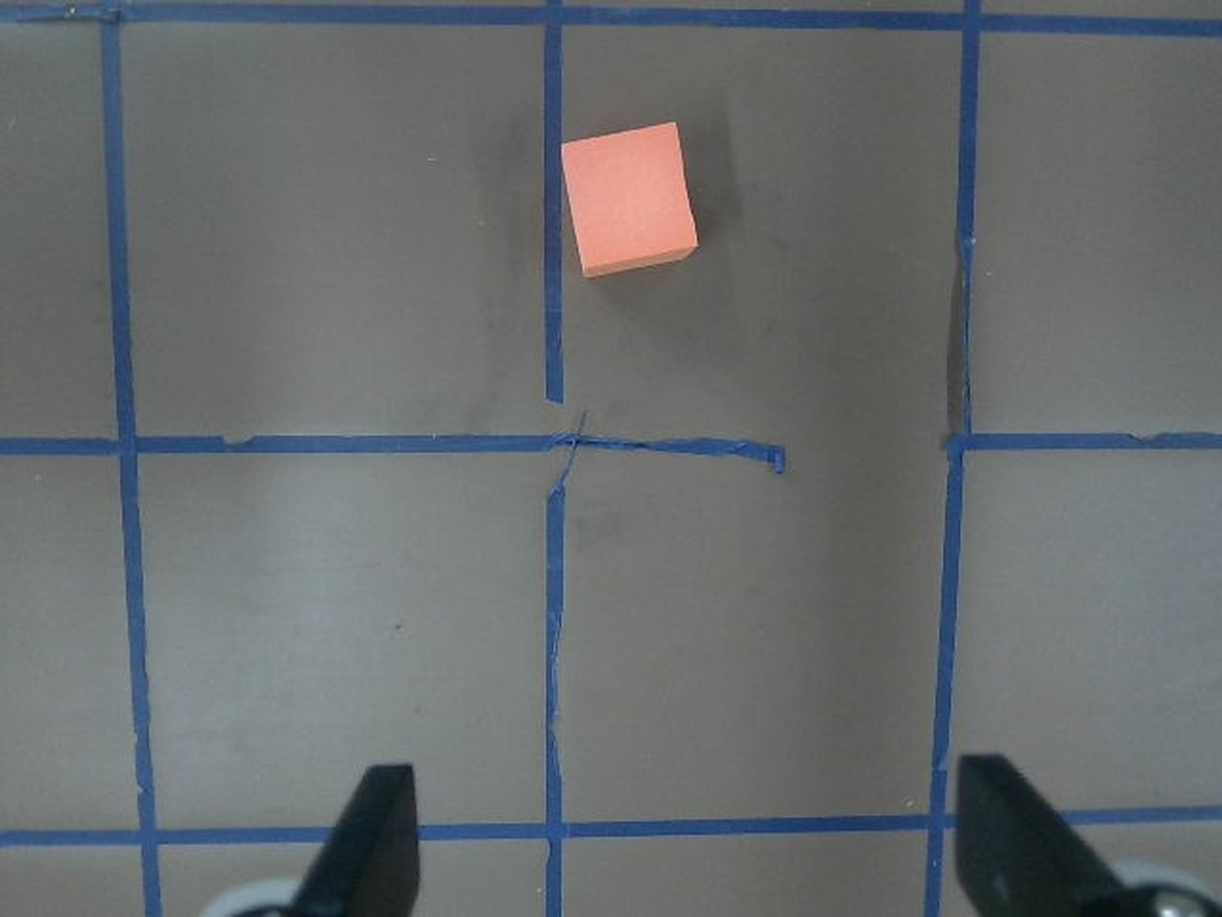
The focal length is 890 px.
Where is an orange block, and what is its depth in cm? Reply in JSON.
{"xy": [625, 182], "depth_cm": 45.0}
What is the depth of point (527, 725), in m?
0.534
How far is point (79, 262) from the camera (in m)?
0.494
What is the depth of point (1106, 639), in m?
0.544
